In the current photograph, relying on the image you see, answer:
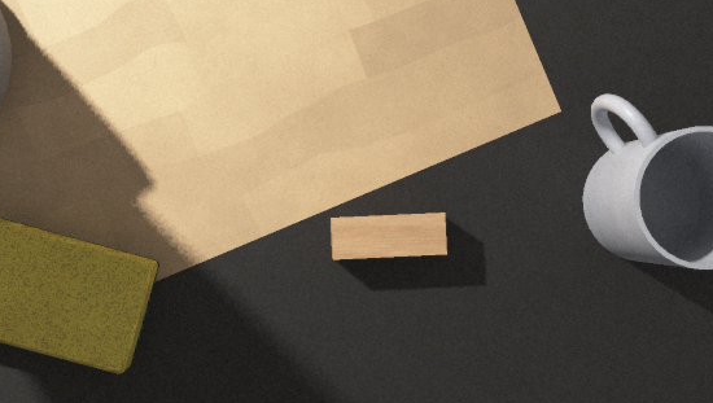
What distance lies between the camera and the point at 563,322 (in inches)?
27.78

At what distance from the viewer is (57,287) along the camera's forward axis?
65.9cm

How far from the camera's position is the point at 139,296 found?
2.170 feet

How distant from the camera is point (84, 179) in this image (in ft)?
2.269

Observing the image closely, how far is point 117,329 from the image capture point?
0.660 meters

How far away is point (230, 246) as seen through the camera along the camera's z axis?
2.282 ft

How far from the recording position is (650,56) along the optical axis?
2.333 feet

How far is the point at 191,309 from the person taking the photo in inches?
27.32

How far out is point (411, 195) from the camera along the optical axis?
2.304 feet
